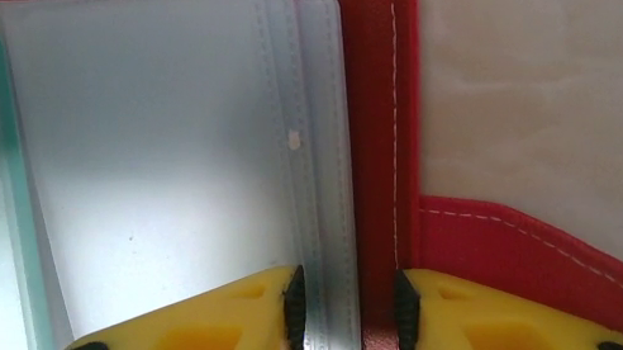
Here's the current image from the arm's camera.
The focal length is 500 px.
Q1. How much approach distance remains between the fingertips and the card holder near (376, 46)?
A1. About 0.010 m, forward only.

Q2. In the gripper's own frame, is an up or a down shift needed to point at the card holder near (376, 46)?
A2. The gripper should go up.

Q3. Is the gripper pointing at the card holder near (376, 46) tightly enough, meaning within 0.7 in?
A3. No.

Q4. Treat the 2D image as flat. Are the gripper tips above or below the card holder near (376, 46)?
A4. In the 2D image, the gripper tips are below the card holder near (376, 46).

